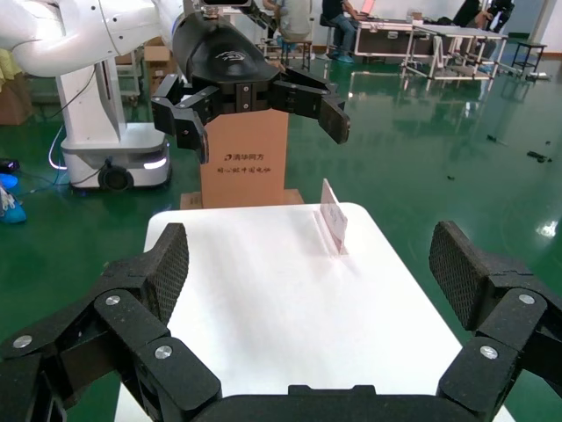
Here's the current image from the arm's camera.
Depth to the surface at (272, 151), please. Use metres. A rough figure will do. About 1.69 metres
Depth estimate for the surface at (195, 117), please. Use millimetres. About 272 millimetres
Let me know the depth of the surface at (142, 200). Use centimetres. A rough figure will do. About 214 centimetres
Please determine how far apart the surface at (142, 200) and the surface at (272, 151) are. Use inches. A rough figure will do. About 35 inches
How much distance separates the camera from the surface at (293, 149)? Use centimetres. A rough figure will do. About 306 centimetres
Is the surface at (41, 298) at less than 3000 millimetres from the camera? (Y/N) Y
